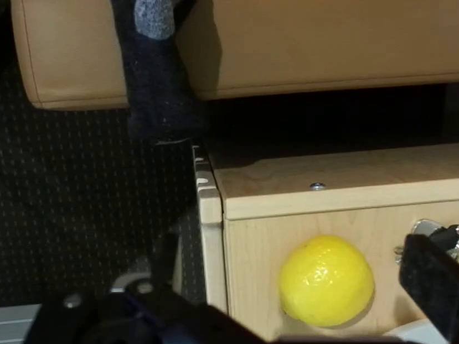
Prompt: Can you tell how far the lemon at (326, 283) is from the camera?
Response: 29.9 cm

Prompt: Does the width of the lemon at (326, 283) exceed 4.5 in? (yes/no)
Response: no

